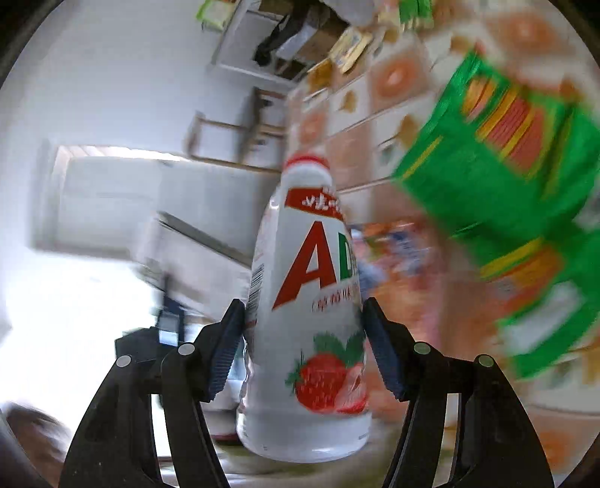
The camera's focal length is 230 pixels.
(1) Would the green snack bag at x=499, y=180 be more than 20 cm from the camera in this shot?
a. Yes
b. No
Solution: b.
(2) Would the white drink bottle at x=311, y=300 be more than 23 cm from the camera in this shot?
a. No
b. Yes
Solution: a.
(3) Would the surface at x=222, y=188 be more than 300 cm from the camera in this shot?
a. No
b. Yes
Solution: a.
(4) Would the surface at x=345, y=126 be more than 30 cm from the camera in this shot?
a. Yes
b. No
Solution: b.
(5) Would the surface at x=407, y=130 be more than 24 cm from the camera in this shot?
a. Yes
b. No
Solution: b.
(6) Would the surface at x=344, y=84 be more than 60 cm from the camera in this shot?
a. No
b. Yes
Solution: a.
